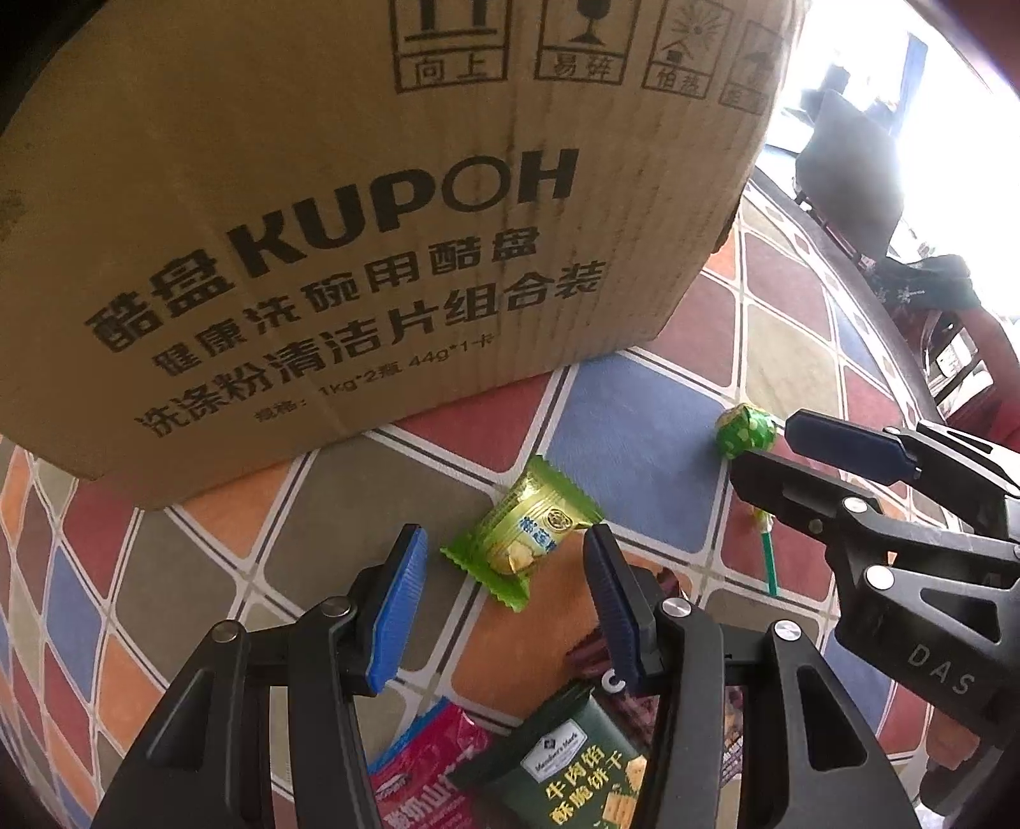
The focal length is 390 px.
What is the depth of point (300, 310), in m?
0.068
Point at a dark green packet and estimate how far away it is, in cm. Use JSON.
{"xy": [565, 766], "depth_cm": 7.8}
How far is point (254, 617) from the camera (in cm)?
10.7
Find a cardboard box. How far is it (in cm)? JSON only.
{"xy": [281, 228], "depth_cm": 5.0}
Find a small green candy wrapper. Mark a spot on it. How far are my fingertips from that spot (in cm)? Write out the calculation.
Where the fingertips would meet: at (505, 536), depth ≈ 13.1 cm
Small green candy wrapper: at (543, 507), depth ≈ 11.7 cm
Forward = object depth - fingertip depth = 11.7 - 13.1 = -1.4 cm
Right of the fingertips ≈ 1.2 cm
Down from the fingertips ≈ -1.2 cm
Distance = √(forward² + right² + down²) = √((-1.4)² + 1.2² + (-1.2)²) = 2.2 cm
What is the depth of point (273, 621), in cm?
10.7
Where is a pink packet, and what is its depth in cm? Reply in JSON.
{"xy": [430, 755], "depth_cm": 8.5}
